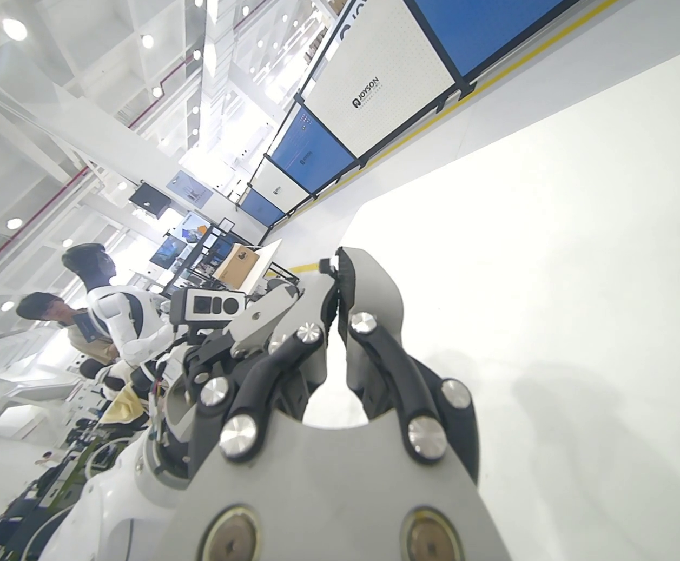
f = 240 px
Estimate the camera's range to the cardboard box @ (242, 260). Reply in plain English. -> The depth at the cardboard box @ (242, 260) is 1.81 m.
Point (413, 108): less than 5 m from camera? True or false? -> true
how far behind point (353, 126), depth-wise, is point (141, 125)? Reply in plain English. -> The depth of point (141, 125) exceeds that of point (353, 126) by 1.54 m.
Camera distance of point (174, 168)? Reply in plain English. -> From the viewpoint of this photo, point (174, 168) is 3.90 m away.
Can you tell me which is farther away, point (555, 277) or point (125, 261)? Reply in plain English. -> Of point (555, 277) and point (125, 261), the one with the larger depth is point (125, 261).
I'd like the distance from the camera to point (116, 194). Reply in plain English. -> The camera is separated from point (116, 194) by 4.18 m.
